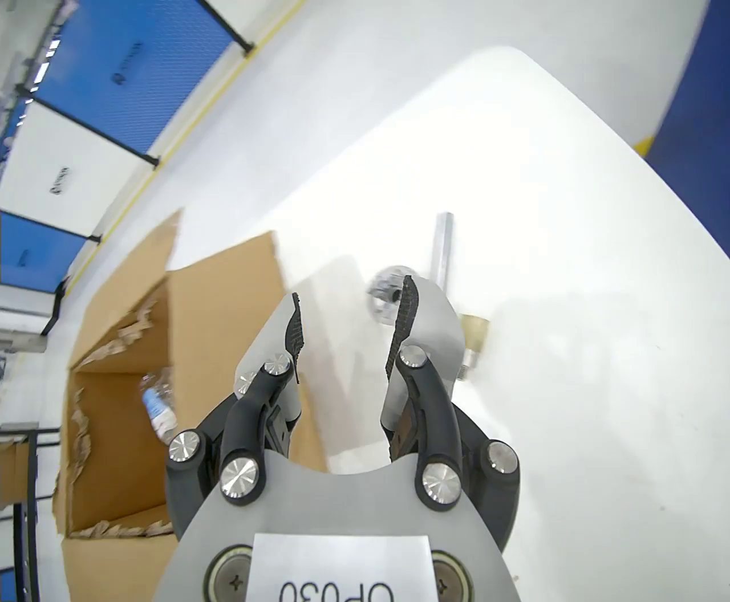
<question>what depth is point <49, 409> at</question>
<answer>About 280.7 cm.</answer>
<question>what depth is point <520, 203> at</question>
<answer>About 26.0 cm.</answer>
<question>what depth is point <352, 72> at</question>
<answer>About 142.6 cm.</answer>
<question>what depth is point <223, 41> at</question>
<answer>About 205.9 cm.</answer>
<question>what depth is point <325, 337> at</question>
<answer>About 35.6 cm.</answer>
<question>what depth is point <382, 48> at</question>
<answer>About 134.4 cm.</answer>
